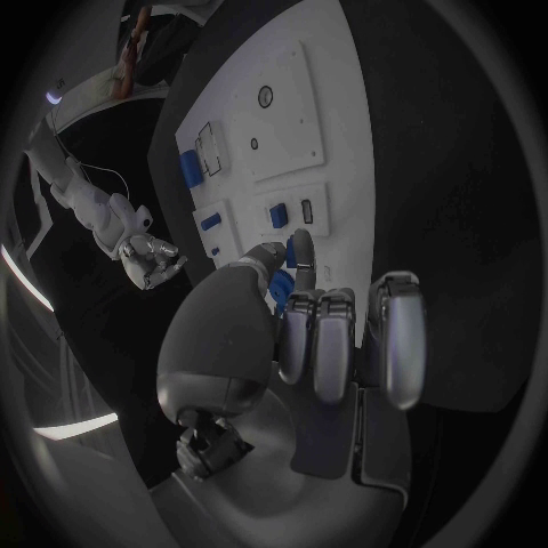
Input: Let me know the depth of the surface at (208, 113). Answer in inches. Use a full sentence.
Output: Along the camera's viewing axis, the surface at (208, 113) is 7.7 in out.
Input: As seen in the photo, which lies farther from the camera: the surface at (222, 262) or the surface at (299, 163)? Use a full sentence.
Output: Comparing the surface at (299, 163) and the surface at (222, 262), the more distant object is the surface at (222, 262).
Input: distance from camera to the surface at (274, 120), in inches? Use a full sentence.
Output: Seen from the camera, the surface at (274, 120) lies at a depth of 5.6 in.
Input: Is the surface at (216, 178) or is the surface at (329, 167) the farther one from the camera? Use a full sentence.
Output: Measured from the camera, the farther of the surface at (216, 178) and the surface at (329, 167) is the surface at (216, 178).
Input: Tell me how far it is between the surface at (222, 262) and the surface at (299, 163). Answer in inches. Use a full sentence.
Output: Measured point to point, the surface at (222, 262) and the surface at (299, 163) are 11.5 in apart.
